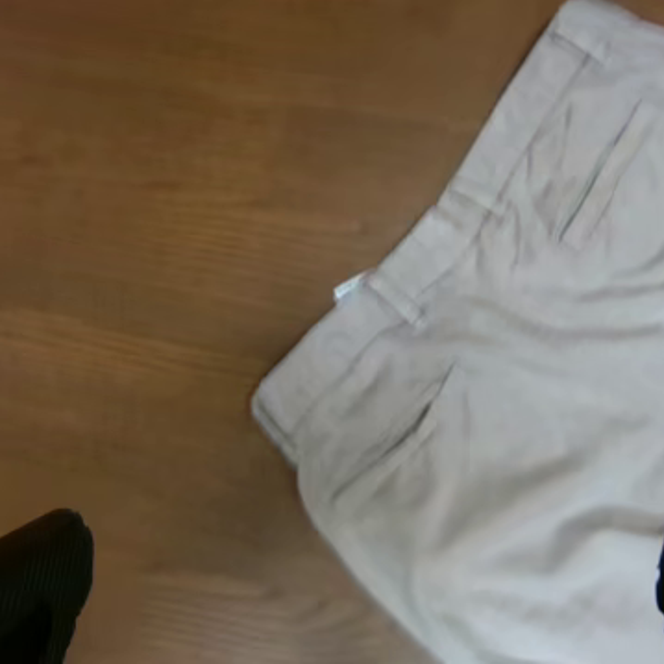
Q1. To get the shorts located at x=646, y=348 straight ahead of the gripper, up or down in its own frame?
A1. down

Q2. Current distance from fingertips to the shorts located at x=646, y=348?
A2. 424 mm

